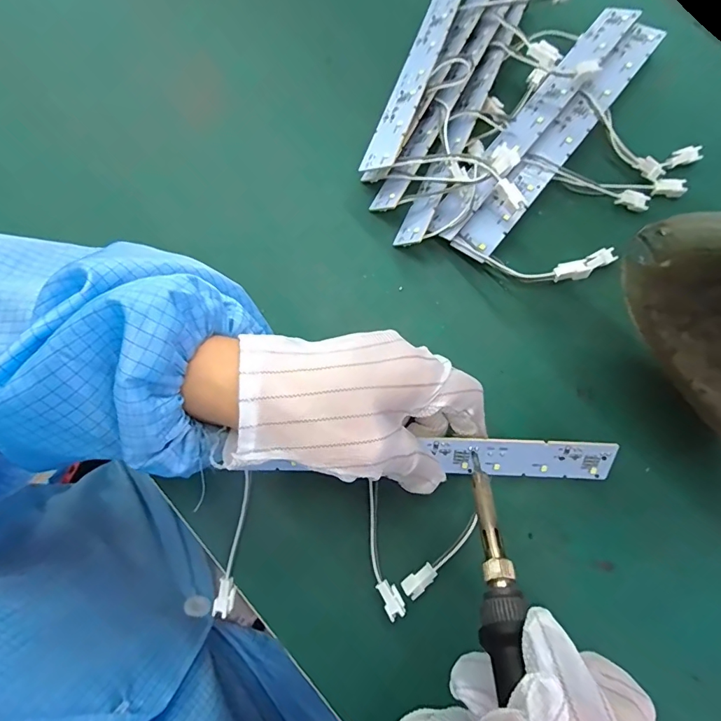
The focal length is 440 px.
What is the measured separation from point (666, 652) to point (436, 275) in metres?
0.242

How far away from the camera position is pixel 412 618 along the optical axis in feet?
0.760

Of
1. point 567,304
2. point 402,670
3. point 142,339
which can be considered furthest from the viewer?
point 567,304

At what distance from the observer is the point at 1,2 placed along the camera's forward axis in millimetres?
346

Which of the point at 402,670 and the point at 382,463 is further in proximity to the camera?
the point at 402,670

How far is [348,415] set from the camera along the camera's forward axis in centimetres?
18.2

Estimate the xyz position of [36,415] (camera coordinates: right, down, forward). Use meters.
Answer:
(-0.124, 0.021, 0.170)

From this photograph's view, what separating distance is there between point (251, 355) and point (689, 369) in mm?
231

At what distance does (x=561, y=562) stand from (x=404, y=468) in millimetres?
112

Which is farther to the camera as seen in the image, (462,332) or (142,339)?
(462,332)

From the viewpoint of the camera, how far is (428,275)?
275mm

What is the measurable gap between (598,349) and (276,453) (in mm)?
195

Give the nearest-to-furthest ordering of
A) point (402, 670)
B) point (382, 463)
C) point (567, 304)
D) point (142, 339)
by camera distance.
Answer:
point (142, 339), point (382, 463), point (402, 670), point (567, 304)

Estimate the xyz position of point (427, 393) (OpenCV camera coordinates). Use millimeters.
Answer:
(30, 15, 199)

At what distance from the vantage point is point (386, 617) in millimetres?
233

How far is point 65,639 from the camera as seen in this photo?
0.763ft

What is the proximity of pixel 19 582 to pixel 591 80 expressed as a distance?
460 millimetres

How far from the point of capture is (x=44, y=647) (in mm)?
219

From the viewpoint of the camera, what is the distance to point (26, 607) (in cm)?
23.7

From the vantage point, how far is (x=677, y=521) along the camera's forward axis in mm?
245

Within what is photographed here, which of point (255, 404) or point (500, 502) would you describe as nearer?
point (255, 404)

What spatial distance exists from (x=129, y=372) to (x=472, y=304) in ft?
0.628

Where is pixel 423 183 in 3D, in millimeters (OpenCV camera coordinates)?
(38, -107, 266)
